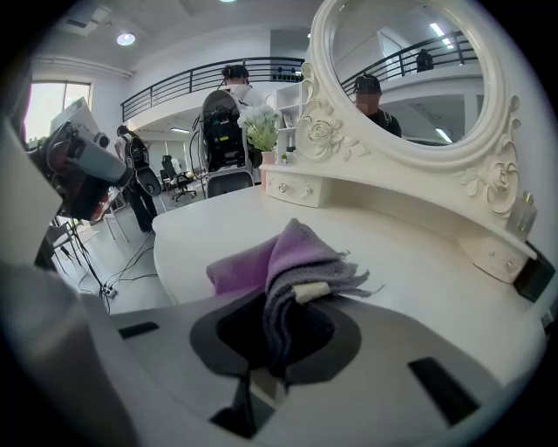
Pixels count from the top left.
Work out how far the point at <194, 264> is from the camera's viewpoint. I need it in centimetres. 15.6 centimetres
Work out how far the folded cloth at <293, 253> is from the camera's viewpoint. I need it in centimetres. 9.9 centimetres
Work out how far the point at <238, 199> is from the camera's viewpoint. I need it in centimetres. 37.4 centimetres
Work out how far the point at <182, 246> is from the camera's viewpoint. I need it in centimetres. 18.4 centimetres
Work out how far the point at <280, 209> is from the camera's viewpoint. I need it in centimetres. 30.8 centimetres
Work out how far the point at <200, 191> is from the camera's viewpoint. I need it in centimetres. 330.6 centimetres
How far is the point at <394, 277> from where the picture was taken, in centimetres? 12.8 centimetres
